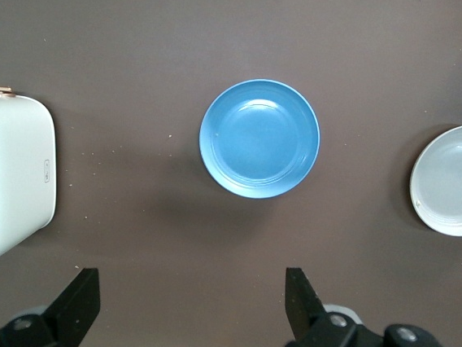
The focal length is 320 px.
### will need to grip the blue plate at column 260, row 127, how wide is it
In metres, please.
about 0.197 m

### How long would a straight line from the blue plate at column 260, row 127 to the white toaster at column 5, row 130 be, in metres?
about 0.376 m

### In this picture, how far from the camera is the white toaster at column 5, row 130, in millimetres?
about 408 mm

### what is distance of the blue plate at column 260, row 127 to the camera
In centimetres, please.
about 53.7 cm

